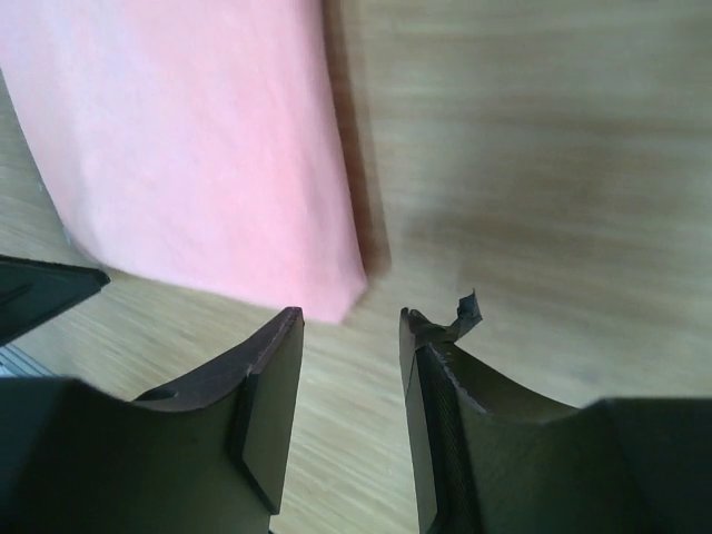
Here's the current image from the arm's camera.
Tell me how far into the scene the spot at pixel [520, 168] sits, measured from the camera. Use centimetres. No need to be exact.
approximately 13 centimetres
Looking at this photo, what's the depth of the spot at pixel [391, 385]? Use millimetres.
approximately 201 millimetres
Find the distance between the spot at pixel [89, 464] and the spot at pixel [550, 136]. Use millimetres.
approximately 127 millimetres
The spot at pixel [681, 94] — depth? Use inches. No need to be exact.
approximately 4 inches
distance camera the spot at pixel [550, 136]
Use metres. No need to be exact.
approximately 0.12 metres
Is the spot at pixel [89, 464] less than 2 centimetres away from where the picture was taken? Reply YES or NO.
NO
